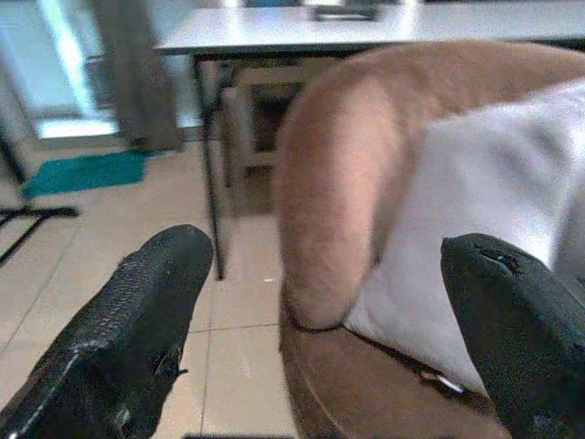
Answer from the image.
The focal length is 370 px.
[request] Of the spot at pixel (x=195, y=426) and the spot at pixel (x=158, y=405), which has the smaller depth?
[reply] the spot at pixel (x=158, y=405)
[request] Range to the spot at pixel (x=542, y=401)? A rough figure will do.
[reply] 7 cm
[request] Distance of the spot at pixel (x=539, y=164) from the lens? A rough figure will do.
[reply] 48 cm
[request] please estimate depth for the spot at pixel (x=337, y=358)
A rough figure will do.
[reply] 57 cm
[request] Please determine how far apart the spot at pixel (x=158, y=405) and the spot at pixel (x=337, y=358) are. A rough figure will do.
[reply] 53 cm
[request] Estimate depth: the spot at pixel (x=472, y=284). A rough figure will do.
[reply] 8 cm
